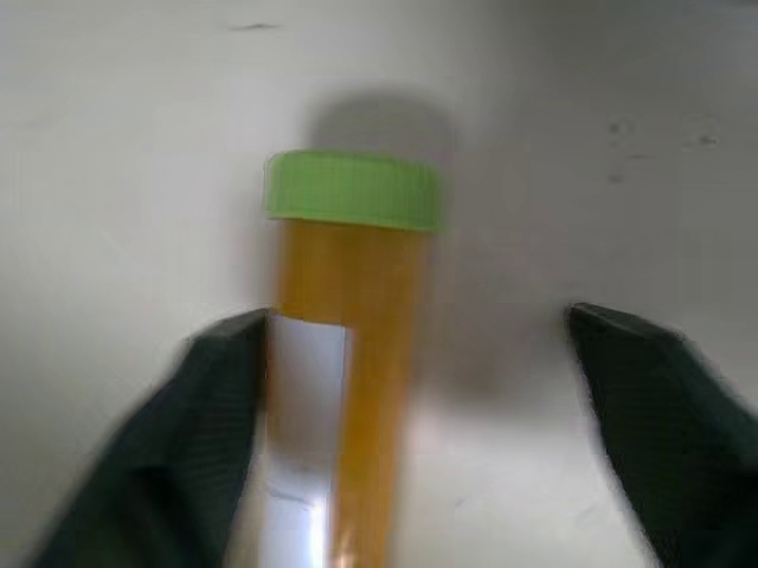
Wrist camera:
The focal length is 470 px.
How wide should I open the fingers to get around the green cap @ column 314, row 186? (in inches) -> 0.5 inches
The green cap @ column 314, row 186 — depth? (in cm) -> 7.9 centimetres
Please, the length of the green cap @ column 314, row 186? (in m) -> 0.032 metres
